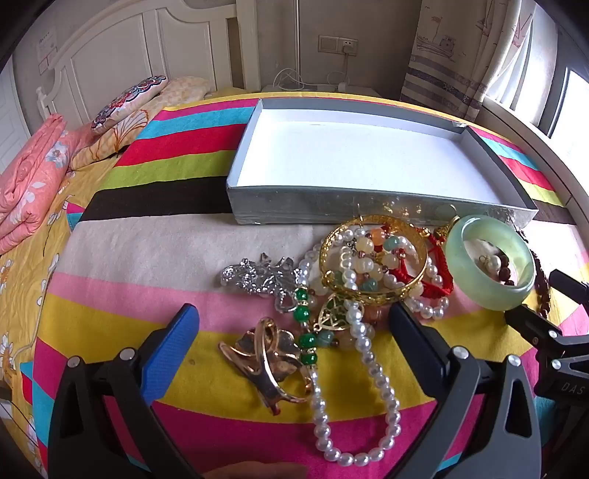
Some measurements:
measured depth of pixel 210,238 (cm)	14.6
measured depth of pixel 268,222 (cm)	14.9
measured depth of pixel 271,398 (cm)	8.4
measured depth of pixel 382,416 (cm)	8.1
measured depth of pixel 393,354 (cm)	10.0
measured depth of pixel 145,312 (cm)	11.3
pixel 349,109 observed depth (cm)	23.7
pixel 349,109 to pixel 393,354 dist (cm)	25.9
